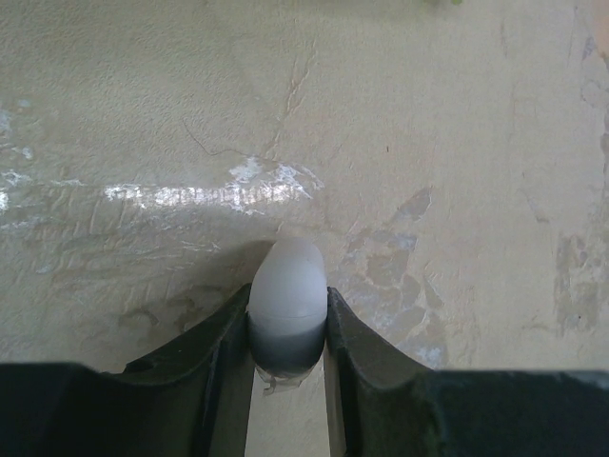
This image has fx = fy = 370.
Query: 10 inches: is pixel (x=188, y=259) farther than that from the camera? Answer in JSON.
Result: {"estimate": false}
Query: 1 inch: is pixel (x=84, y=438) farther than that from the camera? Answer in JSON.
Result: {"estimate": true}
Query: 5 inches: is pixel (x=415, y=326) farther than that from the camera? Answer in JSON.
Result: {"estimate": true}
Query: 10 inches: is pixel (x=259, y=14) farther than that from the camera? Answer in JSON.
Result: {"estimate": false}
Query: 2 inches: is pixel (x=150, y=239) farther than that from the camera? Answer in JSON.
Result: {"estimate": true}
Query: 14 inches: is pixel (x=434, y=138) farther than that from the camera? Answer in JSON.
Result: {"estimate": false}
